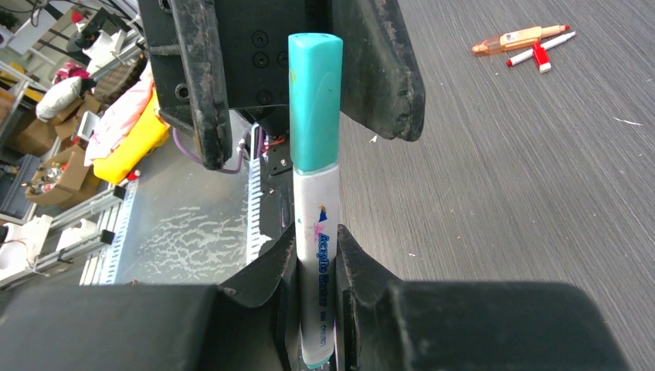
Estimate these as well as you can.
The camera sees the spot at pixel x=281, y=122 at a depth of 57.9 cm.
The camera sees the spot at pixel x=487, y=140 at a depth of 42.0 cm.
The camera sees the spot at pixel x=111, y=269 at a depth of 68.5 cm.
